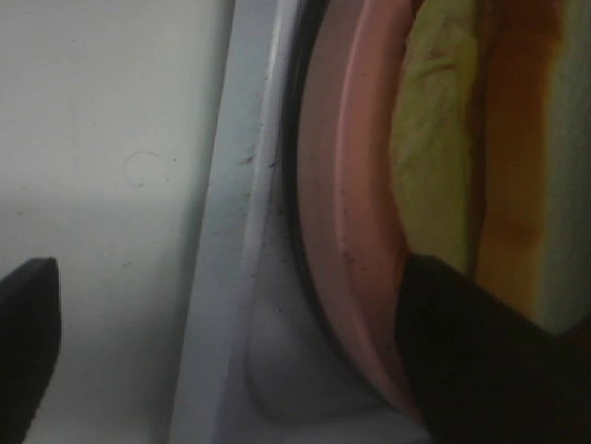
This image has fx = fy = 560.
Does the end effector have to travel left to line up with the sandwich @ (x=502, y=128)?
no

how much further forward from the gripper tips to the sandwich @ (x=502, y=128)
Answer in centimetres.
7.2

